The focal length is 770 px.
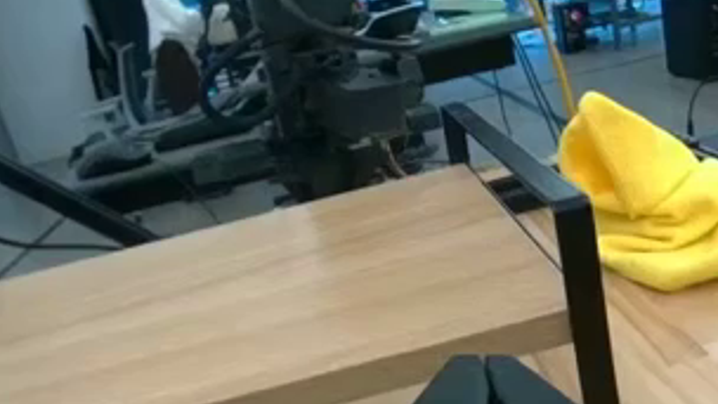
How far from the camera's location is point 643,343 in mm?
463

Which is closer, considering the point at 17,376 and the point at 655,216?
the point at 17,376

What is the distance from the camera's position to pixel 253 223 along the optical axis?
38.7 cm

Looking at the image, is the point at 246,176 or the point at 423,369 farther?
the point at 246,176

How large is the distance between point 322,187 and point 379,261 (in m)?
0.270

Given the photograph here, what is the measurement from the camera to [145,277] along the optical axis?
346mm

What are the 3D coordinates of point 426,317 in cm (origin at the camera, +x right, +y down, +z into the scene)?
(2.1, 3.6, 23.4)

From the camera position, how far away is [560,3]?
13.800 feet

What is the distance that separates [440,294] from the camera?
24.7cm

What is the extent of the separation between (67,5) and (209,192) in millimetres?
3286

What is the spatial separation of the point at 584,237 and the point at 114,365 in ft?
0.523

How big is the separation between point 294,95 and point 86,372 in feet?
1.028

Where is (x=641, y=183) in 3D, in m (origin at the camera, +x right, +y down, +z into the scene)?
(0.226, -0.015, 0.596)

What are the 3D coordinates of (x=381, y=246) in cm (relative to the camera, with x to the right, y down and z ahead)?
(1.0, 1.8, 30.7)

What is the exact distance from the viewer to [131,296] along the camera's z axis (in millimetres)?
325

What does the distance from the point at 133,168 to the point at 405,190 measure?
0.935m

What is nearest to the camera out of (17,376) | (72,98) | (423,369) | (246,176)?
(423,369)

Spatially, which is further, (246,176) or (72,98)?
(72,98)

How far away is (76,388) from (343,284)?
0.309ft

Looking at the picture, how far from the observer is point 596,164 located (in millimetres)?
618

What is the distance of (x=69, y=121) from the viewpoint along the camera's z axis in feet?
13.942

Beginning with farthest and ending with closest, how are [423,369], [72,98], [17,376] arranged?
1. [72,98]
2. [17,376]
3. [423,369]

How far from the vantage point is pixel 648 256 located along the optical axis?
55.5 centimetres
